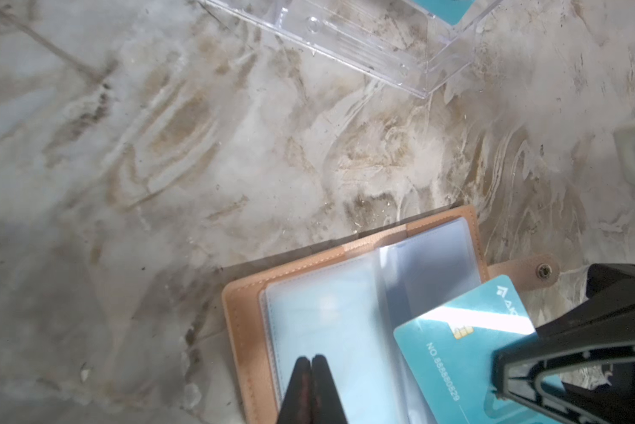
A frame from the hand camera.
Along the approach vector, what's the offset from the TCP to the pink card holder located at (245, 341)? Measure in centimetres.
=> About 1.7 centimeters, forward only.
Distance from the end of the fingers to the sleeve located at (327, 319), please. Measure in centimetres.
=> I'd put it at 3.4 centimeters.
How far is the pink card holder located at (245, 341) displaced sideways from the gripper fingers? Measure in centimetres.
=> Close to 2.4 centimeters left.
